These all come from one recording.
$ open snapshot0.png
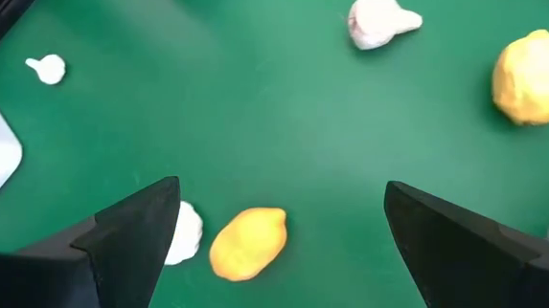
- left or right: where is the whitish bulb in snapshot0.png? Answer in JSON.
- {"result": "right"}
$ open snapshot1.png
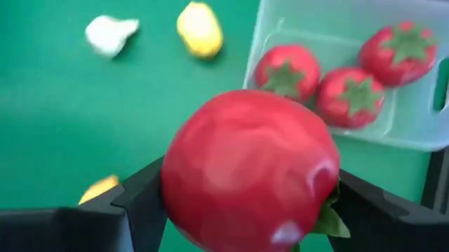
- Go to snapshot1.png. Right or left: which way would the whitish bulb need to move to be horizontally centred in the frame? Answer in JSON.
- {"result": "right"}
